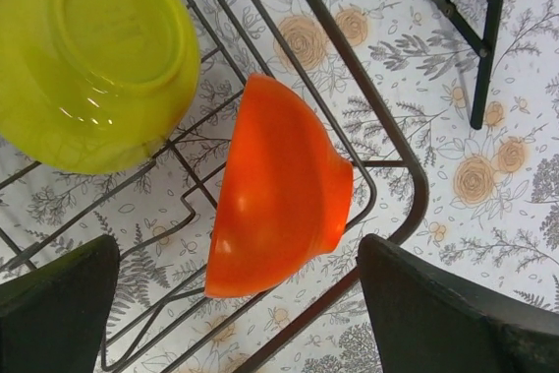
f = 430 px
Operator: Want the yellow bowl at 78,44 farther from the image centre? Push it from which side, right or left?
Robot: Right
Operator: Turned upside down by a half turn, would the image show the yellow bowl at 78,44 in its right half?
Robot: Yes
